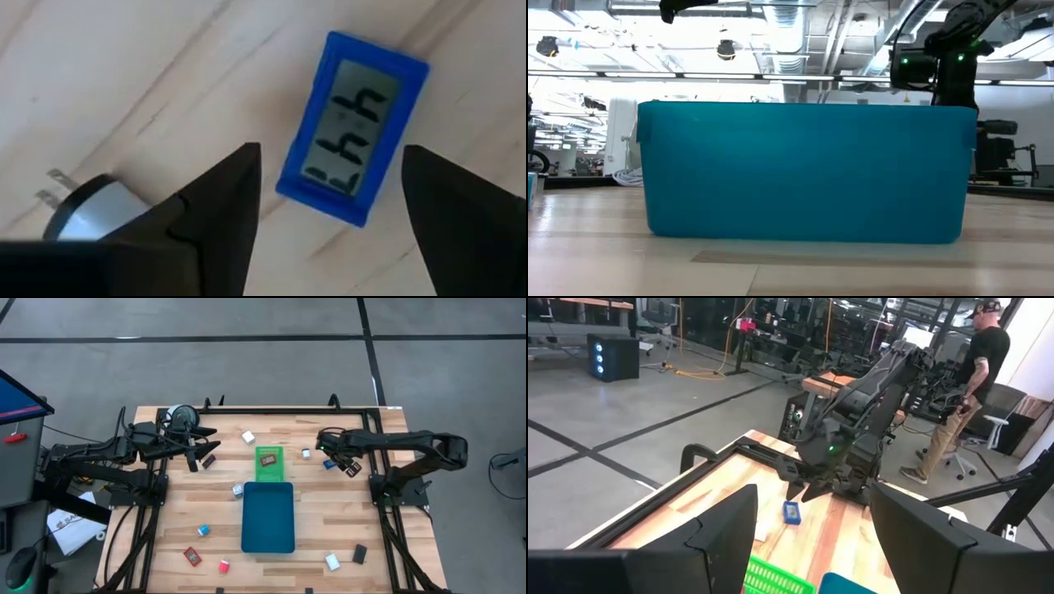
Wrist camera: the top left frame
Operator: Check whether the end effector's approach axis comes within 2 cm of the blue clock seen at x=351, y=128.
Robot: yes
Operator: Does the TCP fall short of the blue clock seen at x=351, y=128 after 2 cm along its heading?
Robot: yes
